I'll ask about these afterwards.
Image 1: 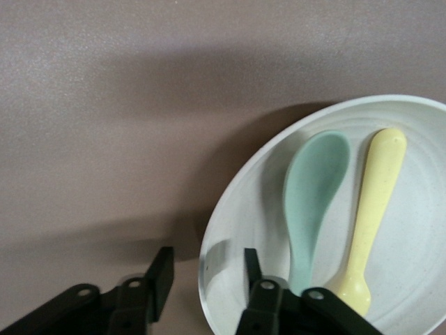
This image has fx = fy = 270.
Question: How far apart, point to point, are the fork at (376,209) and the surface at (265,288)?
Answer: It's about 10.6 cm.

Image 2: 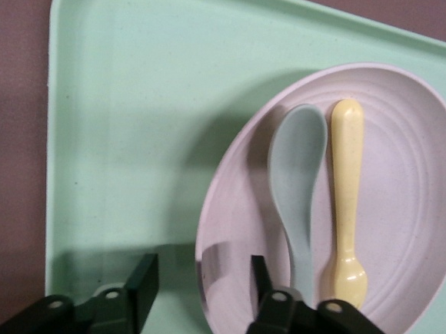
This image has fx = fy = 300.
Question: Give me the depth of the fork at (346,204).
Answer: 18.3 cm from the camera.

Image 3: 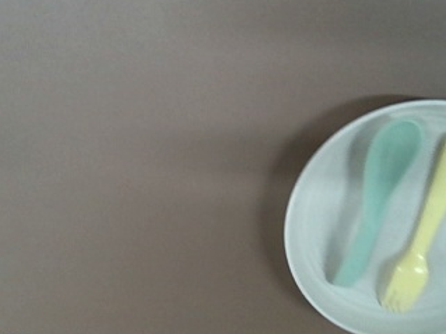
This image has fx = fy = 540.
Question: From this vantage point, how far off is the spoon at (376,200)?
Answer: It's 40.8 cm away.

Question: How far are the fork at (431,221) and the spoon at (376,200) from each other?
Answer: Estimated: 5.0 cm.

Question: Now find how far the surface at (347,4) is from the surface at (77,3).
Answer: 18.6 cm

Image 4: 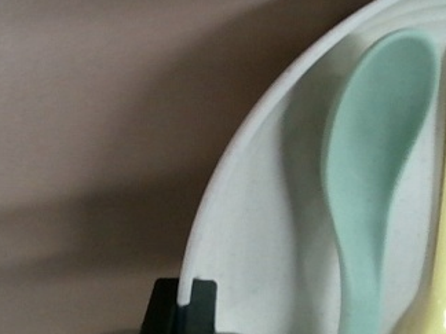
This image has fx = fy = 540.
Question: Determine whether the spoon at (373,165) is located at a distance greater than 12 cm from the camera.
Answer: Yes

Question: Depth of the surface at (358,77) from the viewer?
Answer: The camera is 14.9 cm from the surface at (358,77).

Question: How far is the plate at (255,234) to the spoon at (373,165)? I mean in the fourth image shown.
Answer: They're about 4.2 cm apart.

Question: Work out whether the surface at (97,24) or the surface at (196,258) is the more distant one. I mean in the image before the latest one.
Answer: The farther one is the surface at (196,258).

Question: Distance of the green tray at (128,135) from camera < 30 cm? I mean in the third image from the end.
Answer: Yes

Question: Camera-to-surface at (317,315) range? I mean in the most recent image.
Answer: About 19.1 cm.

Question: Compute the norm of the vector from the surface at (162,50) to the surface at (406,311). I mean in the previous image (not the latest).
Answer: It's about 28.6 cm.

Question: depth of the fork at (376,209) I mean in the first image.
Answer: Roughly 17.7 cm.

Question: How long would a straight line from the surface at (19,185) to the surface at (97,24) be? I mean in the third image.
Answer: Somewhere around 13.9 cm.

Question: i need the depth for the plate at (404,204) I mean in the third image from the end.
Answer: Maybe 20.7 cm.

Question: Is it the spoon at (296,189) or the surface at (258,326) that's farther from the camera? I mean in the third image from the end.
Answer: The spoon at (296,189) is farther.

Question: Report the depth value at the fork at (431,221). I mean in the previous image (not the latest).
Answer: Roughly 41.9 cm from the viewpoint.

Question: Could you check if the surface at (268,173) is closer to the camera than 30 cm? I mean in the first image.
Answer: Yes

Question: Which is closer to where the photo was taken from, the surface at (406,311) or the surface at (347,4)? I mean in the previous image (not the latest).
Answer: It looks like the surface at (347,4) is nearer.

